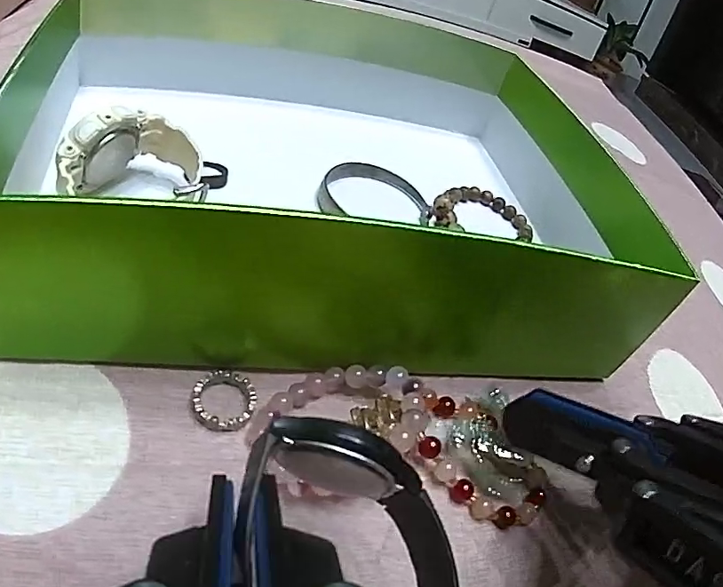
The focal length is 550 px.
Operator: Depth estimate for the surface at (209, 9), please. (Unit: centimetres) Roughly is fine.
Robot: 27 centimetres
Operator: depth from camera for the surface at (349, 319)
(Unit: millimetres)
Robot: 177 millimetres
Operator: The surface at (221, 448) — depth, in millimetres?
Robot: 167 millimetres
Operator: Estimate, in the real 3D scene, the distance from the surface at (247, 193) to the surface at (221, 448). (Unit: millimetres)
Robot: 132 millimetres
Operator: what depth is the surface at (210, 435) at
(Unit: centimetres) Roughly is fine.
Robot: 17 centimetres
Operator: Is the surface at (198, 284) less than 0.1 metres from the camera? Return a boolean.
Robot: false
